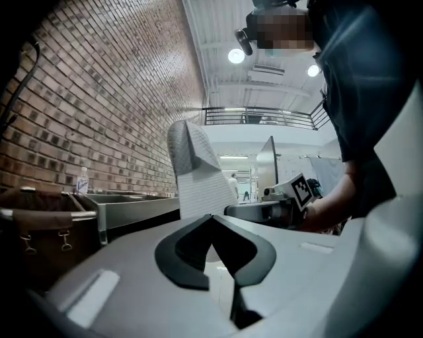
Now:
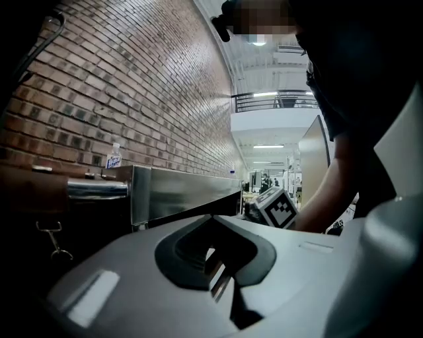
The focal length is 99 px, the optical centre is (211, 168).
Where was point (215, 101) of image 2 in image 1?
[183, 115]
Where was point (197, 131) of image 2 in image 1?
[159, 147]
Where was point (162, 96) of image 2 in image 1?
[125, 117]
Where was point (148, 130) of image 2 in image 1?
[111, 151]
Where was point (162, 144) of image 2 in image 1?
[123, 162]
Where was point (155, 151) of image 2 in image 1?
[116, 169]
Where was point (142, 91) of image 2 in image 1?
[107, 114]
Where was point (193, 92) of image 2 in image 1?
[159, 109]
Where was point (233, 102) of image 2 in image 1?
[203, 115]
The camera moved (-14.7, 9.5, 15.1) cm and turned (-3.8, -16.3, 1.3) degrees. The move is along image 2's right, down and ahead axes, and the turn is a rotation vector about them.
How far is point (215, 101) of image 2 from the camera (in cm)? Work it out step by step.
In image 1: (183, 115)
Lens distortion: too large to triangulate
Depth by eye ≈ 167.7 cm
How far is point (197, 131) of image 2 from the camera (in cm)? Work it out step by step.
In image 1: (159, 147)
Lens distortion: small
With the camera's turn undone = (159, 147) rotated by (3.8, 16.3, -1.3) degrees = (190, 143)
Shift in y = 143 − 131 = 12 px
Pixels from centre = 143 − 168 = -25 px
Depth = (focal length × move down − pixels from centre × move ahead) / shift = (99 × 9.5 − (-25) × 15.1) / 12 = (940.5 − (-377.5)) / 12 = 1318 / 12 = 109.8 cm
